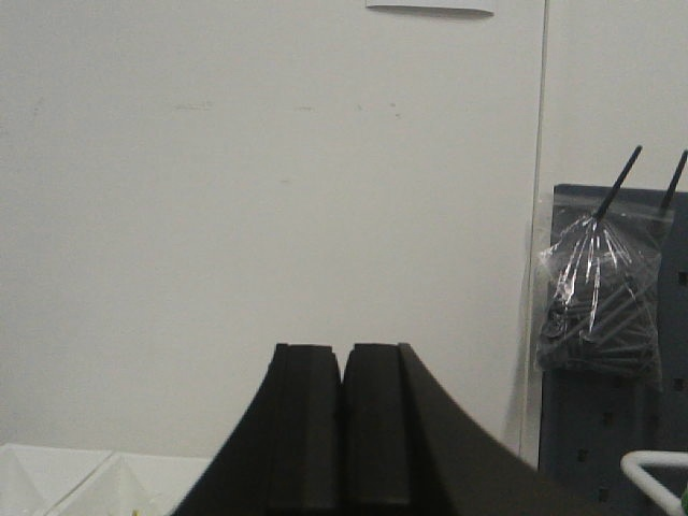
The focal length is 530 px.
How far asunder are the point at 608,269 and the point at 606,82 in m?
0.30

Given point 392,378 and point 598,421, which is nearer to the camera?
point 392,378

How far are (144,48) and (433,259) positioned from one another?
0.56 metres

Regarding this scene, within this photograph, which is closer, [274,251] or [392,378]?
[392,378]

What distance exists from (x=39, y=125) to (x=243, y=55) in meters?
0.34

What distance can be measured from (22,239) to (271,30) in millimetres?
509

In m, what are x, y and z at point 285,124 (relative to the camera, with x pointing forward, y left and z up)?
(0.843, 0.094, 0.187)

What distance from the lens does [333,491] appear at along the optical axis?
7.2cm

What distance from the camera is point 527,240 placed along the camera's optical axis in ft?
2.76

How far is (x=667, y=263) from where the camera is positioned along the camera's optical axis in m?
0.81

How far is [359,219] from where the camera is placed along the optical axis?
0.84 meters

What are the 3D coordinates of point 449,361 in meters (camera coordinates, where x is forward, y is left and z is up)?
(0.838, -0.164, -0.188)

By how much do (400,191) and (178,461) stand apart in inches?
20.23

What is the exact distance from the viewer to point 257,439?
0.08 metres

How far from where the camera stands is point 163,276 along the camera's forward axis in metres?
0.84

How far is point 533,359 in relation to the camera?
2.712ft

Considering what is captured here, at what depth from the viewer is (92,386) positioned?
2.730ft

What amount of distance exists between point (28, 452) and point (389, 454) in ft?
2.84

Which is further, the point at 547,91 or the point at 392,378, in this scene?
the point at 547,91

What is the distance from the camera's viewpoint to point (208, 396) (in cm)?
83.3

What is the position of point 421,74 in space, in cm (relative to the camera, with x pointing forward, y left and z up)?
(84.4, -12.1, 26.5)
